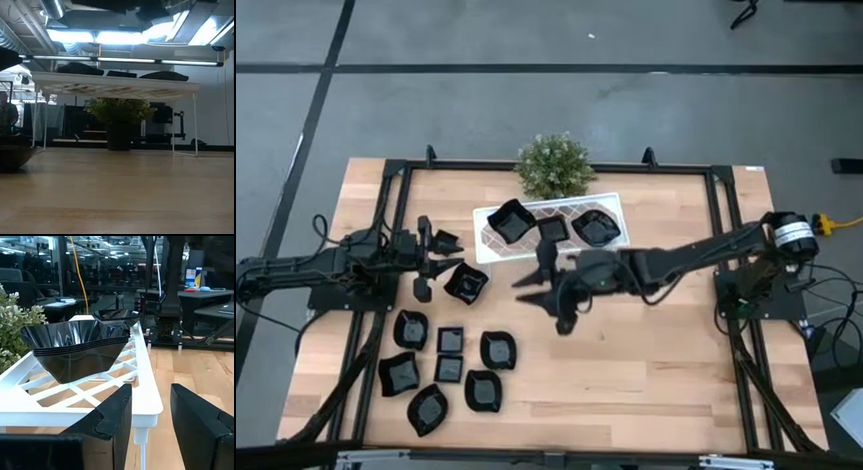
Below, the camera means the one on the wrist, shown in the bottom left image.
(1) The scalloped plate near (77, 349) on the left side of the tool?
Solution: yes
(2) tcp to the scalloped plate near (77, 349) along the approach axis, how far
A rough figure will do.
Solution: about 7 centimetres
